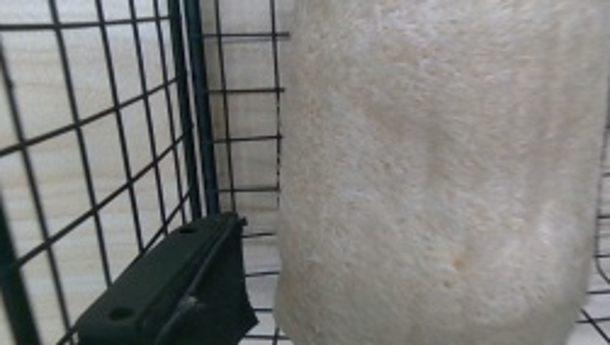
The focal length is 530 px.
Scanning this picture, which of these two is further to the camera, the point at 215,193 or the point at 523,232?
the point at 215,193

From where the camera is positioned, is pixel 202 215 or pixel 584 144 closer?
pixel 584 144

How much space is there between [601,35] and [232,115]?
9.1 cm

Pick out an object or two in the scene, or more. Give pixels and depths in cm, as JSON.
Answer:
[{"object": "loofah sponge", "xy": [443, 149], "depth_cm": 7.9}]

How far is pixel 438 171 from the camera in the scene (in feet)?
0.262

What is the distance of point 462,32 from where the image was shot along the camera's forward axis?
77 millimetres

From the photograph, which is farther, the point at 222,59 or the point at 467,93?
the point at 222,59

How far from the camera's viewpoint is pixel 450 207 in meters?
0.080

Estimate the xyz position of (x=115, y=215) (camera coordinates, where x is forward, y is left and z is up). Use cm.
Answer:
(15.3, 5.1, -1.2)

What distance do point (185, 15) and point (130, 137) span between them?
0.035m

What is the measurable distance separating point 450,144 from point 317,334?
40 mm

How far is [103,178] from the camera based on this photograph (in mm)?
150

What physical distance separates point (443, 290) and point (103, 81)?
0.339 ft

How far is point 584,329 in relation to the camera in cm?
15.5

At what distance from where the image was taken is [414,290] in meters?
0.082

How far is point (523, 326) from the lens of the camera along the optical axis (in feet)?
0.262

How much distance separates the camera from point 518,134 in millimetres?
78

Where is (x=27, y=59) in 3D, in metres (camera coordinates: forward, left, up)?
(0.143, 0.067, 0.027)
